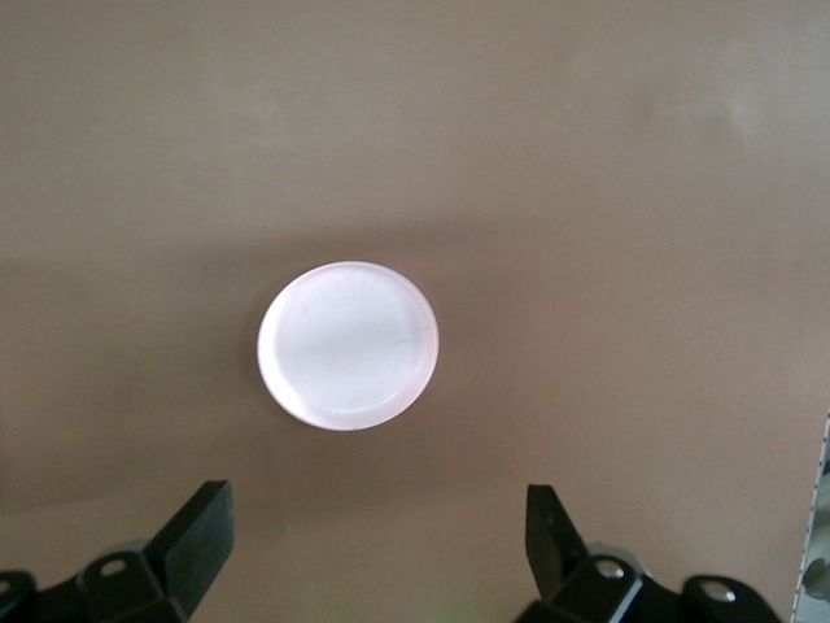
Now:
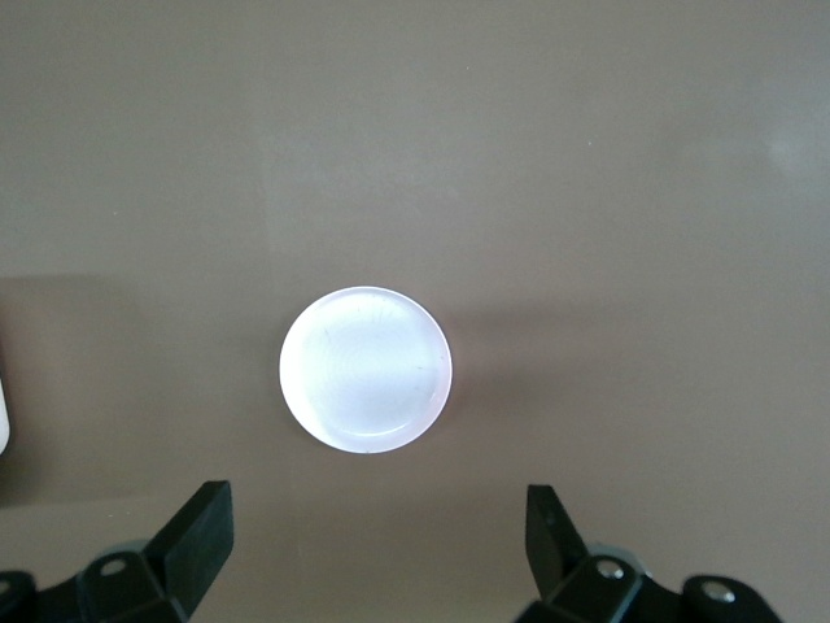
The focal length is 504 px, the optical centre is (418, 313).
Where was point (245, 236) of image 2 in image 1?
[208, 210]
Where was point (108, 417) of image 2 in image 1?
[62, 417]
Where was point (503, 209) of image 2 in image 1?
[484, 175]
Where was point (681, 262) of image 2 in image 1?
[650, 224]
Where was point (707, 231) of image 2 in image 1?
[673, 194]
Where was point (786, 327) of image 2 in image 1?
[736, 282]
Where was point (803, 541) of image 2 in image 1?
[737, 466]
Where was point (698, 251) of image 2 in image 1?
[665, 213]
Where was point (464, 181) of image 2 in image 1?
[445, 145]
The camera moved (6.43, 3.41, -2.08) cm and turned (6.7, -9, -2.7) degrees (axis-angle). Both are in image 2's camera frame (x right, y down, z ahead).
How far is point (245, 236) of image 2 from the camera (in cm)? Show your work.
In image 1: (208, 210)
Lens distortion: small
Corrected for the turn = (208, 210) rotated by (-6.7, 9, 2.7) degrees = (302, 267)
Parallax in x = 302 - 245 = 57 px
Pixels from centre = 302 - 418 = -116 px
Depth = (focal length * move right - pixels from centre * move ahead) / parallax = (504 * 6.43 - (-116) * (-2.08)) / 57 = (3240.72 - 241.28) / 57 = 2999.44 / 57 = 52.6 cm
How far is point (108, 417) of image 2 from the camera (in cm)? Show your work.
In image 1: (62, 417)
Lens distortion: small
Corrected for the turn = (62, 417) rotated by (-6.7, 9, 2.7) degrees = (156, 453)
Parallax in x = 156 - 108 = 48 px
Pixels from centre = 156 - 418 = -262 px
Depth = (focal length * move right - pixels from centre * move ahead) / parallax = (504 * 6.43 - (-262) * (-2.08)) / 48 = (3240.72 - 544.96) / 48 = 2695.76 / 48 = 56.2 cm
